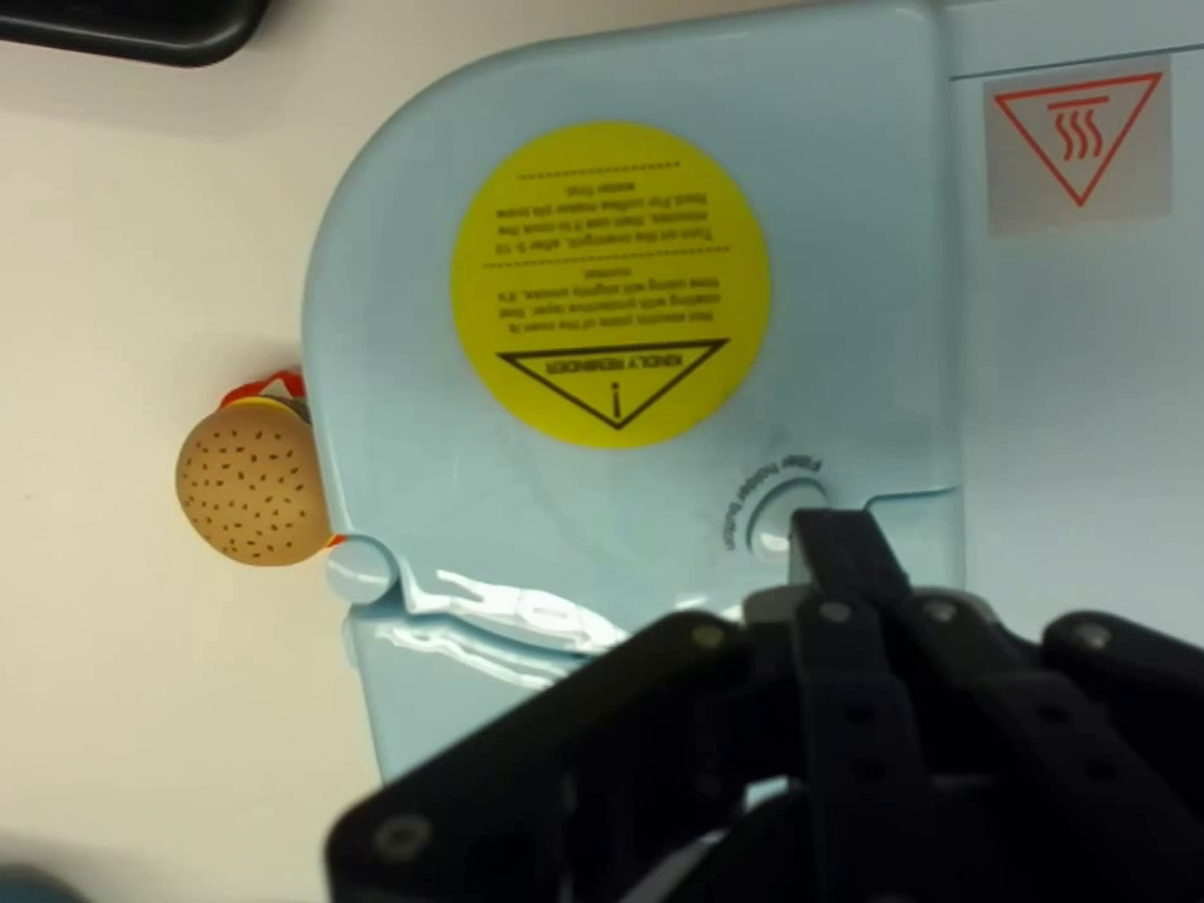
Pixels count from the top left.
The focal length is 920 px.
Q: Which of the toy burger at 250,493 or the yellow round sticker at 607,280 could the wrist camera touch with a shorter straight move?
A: the yellow round sticker
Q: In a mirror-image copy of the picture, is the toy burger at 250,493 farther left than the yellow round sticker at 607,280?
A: no
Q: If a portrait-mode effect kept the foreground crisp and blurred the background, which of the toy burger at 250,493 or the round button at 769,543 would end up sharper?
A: the round button
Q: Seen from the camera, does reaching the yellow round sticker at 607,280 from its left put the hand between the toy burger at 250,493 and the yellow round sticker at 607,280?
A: yes
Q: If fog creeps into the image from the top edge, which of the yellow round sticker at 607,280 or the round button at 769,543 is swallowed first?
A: the yellow round sticker
